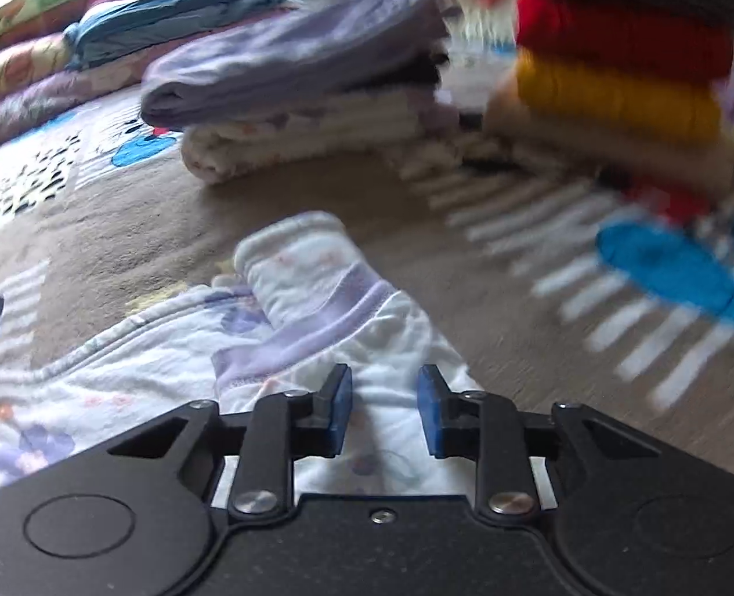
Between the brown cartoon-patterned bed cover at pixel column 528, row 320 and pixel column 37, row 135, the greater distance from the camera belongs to pixel column 37, row 135.
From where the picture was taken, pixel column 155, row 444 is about 8.0 cm away.
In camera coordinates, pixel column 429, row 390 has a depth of 11.6 cm.
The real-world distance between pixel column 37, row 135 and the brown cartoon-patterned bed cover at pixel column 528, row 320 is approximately 98.2 cm.
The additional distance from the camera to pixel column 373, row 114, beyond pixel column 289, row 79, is 4.8 cm.
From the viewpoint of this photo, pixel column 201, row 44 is 35.6 cm away.
